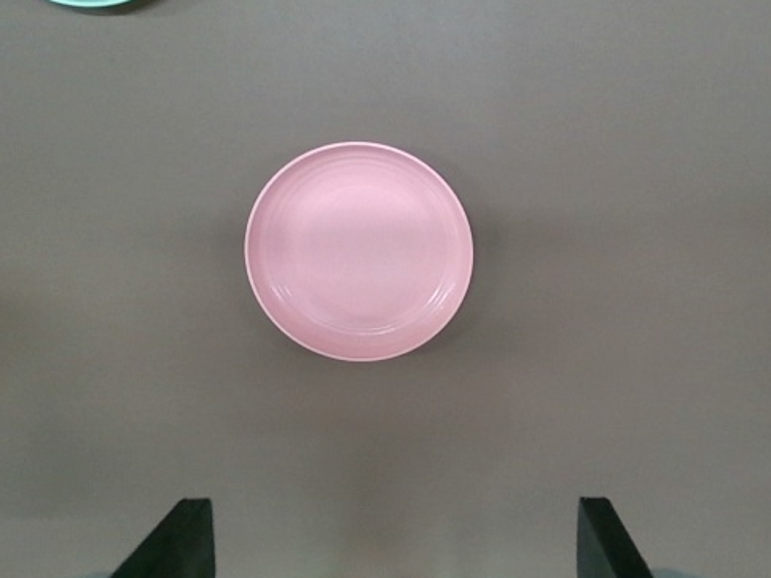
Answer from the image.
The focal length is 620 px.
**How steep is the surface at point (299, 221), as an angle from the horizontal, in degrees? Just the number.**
6

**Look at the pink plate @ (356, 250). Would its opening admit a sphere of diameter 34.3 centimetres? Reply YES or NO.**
NO

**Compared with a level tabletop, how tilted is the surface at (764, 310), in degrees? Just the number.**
0

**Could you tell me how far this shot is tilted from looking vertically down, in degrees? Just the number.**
18

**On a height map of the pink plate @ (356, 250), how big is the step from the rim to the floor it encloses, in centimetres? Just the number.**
2.0

